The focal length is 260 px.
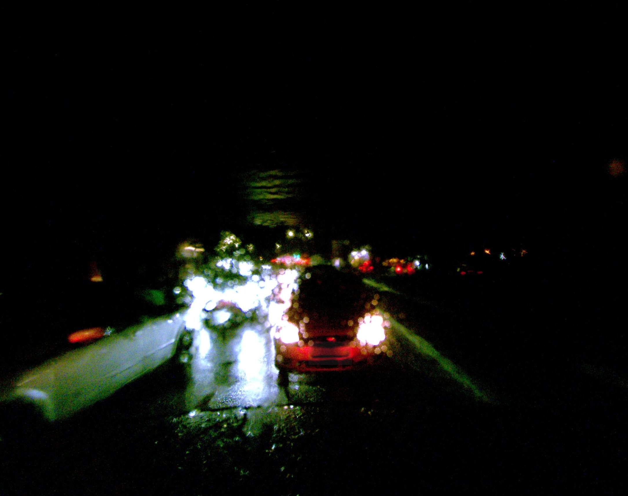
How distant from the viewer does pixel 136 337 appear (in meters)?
3.31

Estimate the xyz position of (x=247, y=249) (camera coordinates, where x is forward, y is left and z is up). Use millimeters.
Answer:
(76837, 18759, -544)

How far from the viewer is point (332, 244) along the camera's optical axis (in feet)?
137

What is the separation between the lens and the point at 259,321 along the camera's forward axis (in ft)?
27.3

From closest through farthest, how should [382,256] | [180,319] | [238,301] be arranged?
[180,319] < [238,301] < [382,256]

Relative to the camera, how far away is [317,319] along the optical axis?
3975 millimetres

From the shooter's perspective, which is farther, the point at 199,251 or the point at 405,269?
the point at 405,269

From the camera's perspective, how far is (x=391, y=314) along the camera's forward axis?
7.67 meters

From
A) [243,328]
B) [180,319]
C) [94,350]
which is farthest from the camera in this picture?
[243,328]

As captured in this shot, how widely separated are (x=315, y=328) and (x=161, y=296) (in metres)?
2.58

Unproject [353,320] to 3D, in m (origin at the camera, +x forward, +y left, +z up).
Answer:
(3.89, -0.60, -1.09)

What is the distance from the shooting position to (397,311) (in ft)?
27.2

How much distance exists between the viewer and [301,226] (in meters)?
23.2

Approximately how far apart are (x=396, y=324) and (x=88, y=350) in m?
5.90

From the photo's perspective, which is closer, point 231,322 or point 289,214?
point 231,322

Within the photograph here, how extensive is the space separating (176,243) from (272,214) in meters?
9.40

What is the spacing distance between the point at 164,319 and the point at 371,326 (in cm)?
308

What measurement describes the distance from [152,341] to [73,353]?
120 cm

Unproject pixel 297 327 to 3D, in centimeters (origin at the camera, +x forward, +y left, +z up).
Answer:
(375, 24, -114)

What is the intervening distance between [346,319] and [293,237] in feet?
253

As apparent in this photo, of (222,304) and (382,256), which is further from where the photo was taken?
(382,256)

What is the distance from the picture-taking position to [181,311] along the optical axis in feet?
14.9

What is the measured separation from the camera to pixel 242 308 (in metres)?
8.30
